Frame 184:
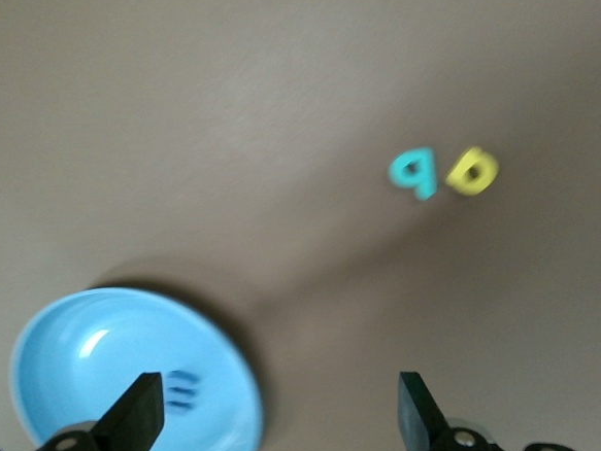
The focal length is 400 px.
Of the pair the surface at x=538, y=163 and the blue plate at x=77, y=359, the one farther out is the blue plate at x=77, y=359.
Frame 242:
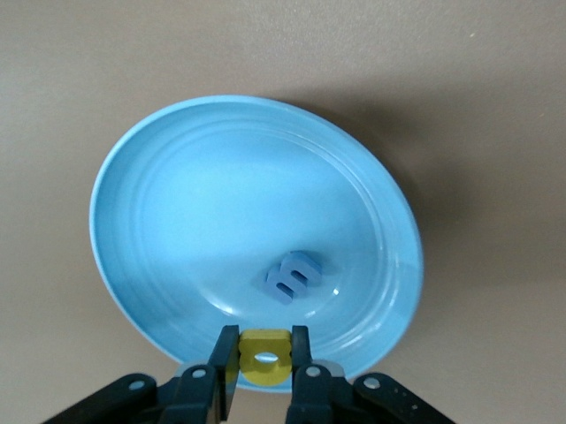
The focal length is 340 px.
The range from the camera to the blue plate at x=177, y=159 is 19.8 cm.
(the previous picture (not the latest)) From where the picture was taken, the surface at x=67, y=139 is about 28.8 cm away.
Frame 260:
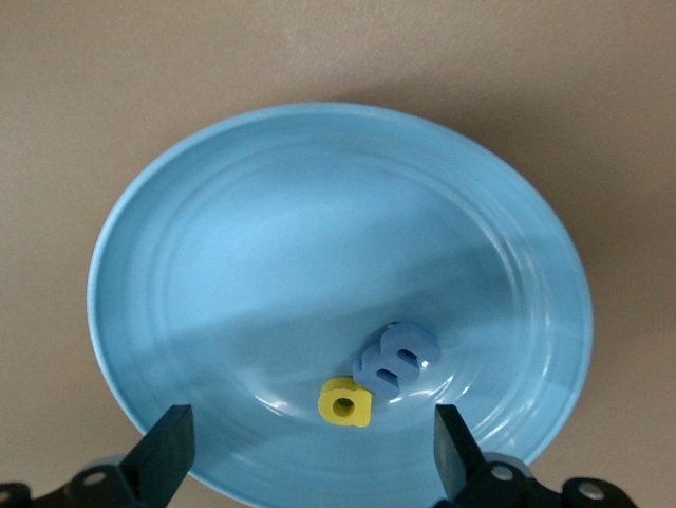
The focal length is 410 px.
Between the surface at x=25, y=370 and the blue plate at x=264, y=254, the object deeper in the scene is the surface at x=25, y=370.
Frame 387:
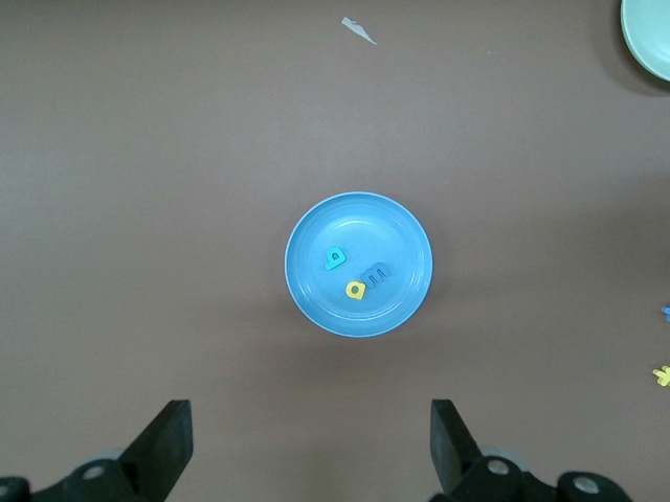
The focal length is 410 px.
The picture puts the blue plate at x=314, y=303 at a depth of 56.5 cm.
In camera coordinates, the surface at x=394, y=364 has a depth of 58.5 cm.
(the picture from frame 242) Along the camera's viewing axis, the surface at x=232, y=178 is 20.1 cm out.
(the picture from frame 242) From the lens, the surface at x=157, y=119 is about 17.3 cm away.
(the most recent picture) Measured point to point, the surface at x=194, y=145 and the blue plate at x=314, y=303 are 27.4 cm apart.
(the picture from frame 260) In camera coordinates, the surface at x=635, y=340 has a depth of 18.0 cm.
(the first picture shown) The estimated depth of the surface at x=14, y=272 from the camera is 32.0 cm.
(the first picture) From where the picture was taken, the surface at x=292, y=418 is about 32.3 cm away.
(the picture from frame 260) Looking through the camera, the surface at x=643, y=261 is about 16.5 cm away.
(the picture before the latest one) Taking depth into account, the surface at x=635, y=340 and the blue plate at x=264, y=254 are 16.7 cm apart.
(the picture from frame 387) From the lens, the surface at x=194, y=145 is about 55.6 cm away.
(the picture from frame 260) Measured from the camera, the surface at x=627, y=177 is 15.2 cm away.
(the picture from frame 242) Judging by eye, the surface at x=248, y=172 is 19.7 cm from the camera.
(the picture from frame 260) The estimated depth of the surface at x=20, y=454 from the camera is 23.7 cm.
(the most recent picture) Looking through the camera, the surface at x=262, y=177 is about 55.9 cm away.
